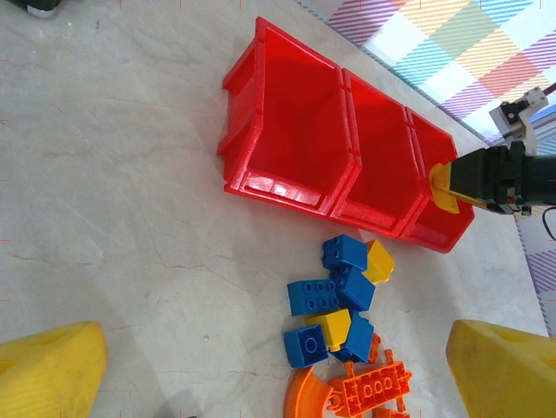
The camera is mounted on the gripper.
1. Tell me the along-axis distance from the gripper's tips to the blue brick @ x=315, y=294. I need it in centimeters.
20.0 cm in the pointing direction.
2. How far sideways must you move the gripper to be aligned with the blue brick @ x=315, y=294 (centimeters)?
Best guess: 4.1 cm right.
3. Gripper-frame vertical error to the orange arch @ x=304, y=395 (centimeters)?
You need 20.8 cm down.
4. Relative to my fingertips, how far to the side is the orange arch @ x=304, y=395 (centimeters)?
Roughly 2.8 cm right.
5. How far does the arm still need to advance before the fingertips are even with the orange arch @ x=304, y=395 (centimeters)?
13.1 cm ahead.
